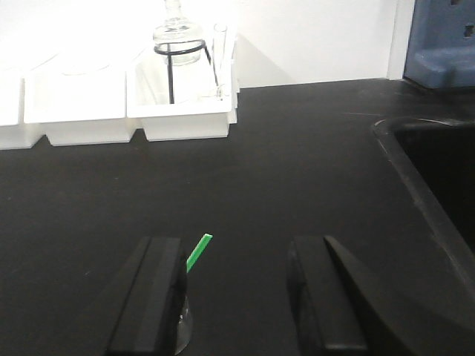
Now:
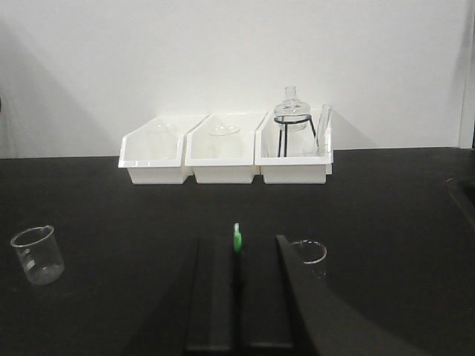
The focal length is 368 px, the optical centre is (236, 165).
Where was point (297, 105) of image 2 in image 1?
[184, 26]
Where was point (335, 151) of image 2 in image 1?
[241, 90]
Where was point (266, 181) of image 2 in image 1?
[148, 137]
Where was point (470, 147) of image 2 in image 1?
[400, 78]
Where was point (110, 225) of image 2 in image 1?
out of view
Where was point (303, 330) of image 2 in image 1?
on the gripper
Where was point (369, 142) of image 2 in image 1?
[285, 76]
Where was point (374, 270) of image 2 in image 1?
[284, 278]
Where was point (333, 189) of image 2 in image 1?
[238, 144]
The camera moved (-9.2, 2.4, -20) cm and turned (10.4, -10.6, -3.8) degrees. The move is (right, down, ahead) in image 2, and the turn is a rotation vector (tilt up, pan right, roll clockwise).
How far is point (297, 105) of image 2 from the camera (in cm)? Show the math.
In image 1: (184, 26)
Lens distortion: small
Corrected for the turn = (184, 26) rotated by (-10.4, 10.6, 3.8) degrees = (260, 98)
Parallax in x = 260 - 297 = -37 px
Pixels from centre = 260 - 236 = 24 px
Depth = (focal length * move right - pixels from centre * move ahead) / parallax = (368 * (-9.2) - 24 * (-20)) / (-37) = (-3385.6 - (-480)) / (-37) = -2905.6 / (-37) = 78.5 cm
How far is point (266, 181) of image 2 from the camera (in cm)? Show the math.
In image 1: (148, 137)
Lens distortion: small
Corrected for the turn = (148, 137) rotated by (-10.4, 10.6, 3.8) degrees = (218, 201)
Parallax in x = 218 - 266 = -48 px
Pixels from centre = 218 - 236 = -18 px
Depth = (focal length * move right - pixels from centre * move ahead) / parallax = (368 * (-9.2) - (-18) * (-20)) / (-48) = (-3385.6 - 360) / (-48) = -3745.6 / (-48) = 78.0 cm
